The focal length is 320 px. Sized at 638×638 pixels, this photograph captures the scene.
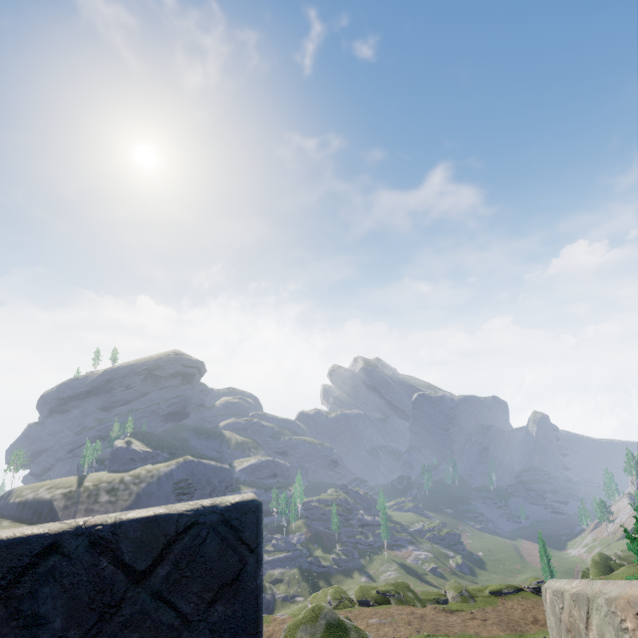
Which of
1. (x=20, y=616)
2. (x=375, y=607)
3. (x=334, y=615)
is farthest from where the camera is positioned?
(x=375, y=607)

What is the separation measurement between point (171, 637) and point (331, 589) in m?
66.5

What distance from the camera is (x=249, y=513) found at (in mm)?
1229

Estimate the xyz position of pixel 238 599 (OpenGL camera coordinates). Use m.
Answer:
(-0.29, -1.01, -1.15)

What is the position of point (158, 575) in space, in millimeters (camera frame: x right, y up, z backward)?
(-541, -863, -1072)

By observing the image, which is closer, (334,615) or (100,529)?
(100,529)

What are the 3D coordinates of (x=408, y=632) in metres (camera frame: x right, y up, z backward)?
(11.68, -41.03, -41.75)

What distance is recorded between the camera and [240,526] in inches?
47.5

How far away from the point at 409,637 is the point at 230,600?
57443 mm

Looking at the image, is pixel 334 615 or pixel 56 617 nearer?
pixel 56 617

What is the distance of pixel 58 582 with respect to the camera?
97cm

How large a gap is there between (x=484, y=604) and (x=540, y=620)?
7.38 metres

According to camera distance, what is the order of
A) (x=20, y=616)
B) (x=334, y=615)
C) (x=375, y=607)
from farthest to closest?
(x=375, y=607) → (x=334, y=615) → (x=20, y=616)

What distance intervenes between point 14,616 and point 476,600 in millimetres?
73026

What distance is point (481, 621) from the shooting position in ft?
153

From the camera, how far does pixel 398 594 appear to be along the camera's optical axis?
49.7 m

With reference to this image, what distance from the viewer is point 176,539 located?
112 centimetres

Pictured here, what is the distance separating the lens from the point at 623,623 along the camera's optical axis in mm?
691

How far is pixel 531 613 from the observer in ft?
160

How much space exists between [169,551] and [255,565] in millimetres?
318

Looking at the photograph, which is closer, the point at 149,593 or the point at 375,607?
the point at 149,593

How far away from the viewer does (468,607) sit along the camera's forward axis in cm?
4991

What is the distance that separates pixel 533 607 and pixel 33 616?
244ft
